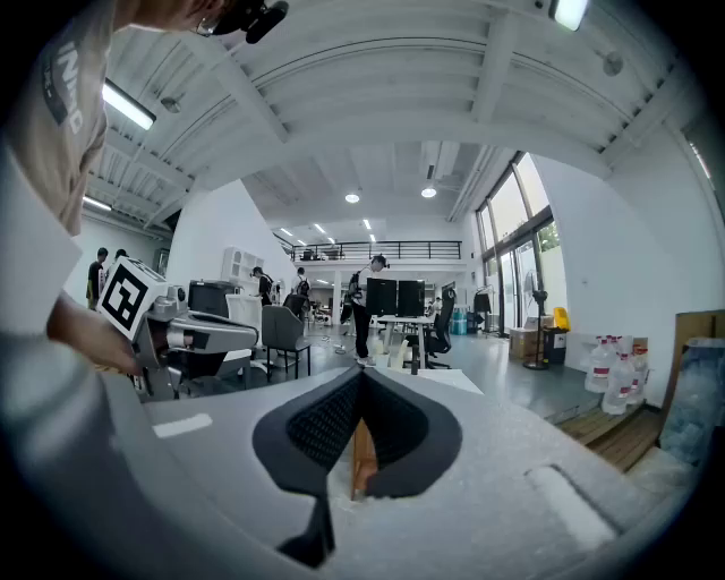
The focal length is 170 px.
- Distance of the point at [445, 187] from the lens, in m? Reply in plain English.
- Depth: 5.09 m.
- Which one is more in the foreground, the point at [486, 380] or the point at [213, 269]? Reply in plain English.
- Going with the point at [486, 380].
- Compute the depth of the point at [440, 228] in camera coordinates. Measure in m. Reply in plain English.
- Looks like 6.34 m.
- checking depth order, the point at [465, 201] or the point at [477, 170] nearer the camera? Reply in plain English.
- The point at [477, 170] sits closer.
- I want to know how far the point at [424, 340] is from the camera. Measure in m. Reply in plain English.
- It's 1.83 m away.
